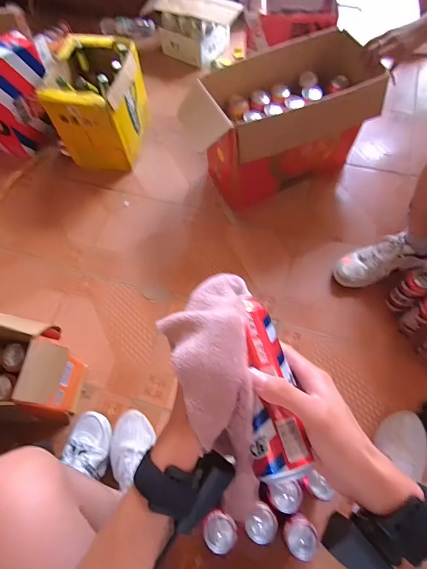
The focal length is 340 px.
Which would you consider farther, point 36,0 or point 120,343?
point 36,0

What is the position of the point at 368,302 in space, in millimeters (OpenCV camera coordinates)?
(426, 50, 941)

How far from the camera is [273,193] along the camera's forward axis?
1026 millimetres

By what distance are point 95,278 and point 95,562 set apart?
2.739 ft

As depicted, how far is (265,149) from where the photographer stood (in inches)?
35.85

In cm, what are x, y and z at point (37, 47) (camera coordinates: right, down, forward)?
(-52.0, -70.0, 100.8)

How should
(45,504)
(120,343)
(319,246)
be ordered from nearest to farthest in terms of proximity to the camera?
(45,504), (120,343), (319,246)

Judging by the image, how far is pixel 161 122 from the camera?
122.2 centimetres

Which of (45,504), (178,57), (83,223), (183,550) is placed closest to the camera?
(45,504)

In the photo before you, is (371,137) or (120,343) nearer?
(120,343)

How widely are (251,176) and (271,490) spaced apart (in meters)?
0.75

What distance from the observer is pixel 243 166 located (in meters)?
0.92

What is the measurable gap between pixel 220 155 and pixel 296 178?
0.796ft

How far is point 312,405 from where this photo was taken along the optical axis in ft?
0.92

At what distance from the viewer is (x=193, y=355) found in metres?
0.29

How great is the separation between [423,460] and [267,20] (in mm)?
1200

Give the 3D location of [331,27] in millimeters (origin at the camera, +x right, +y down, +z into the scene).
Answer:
(339, -738, 979)

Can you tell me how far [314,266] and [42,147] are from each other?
1007mm

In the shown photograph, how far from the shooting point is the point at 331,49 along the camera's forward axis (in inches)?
36.07

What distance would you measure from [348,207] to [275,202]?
0.962ft

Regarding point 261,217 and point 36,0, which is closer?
point 261,217

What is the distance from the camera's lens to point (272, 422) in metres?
0.30

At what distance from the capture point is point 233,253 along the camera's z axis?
1.00 metres
